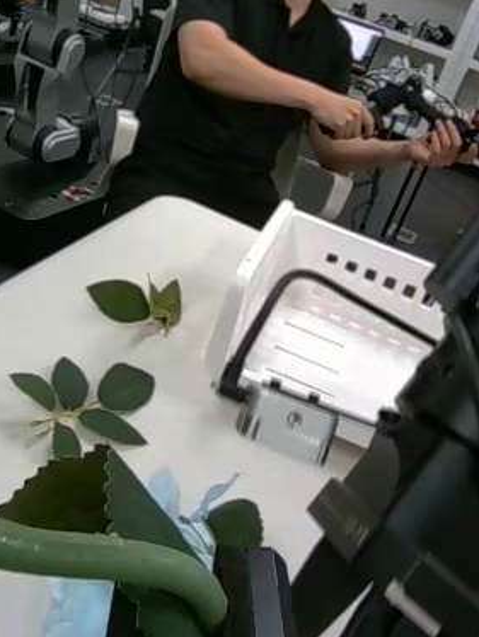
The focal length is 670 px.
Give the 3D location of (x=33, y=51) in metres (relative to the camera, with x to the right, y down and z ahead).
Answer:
(-0.684, -0.884, 2.094)

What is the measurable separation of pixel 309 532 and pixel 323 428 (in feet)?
0.852

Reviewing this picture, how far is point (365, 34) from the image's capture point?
2.854 meters

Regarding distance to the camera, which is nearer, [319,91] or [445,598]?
[445,598]

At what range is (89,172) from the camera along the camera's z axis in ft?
8.152

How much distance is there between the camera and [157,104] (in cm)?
138.4

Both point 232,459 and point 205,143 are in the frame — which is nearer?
point 232,459

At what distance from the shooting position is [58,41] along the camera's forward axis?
207.3 cm

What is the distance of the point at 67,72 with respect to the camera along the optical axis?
7.039 ft

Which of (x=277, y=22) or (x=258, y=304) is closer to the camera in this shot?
(x=258, y=304)

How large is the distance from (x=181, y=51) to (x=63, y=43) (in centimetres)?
102.0

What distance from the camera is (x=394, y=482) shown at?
0.308 metres

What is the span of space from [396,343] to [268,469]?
1.013 feet

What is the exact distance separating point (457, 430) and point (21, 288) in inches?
20.11

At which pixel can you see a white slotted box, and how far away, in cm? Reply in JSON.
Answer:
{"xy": [311, 327], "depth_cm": 79.9}

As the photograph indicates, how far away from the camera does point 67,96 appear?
2.397 meters

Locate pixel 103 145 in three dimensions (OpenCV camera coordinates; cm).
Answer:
(-57.0, -72.4, 271.1)

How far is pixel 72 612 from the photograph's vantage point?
0.409 metres
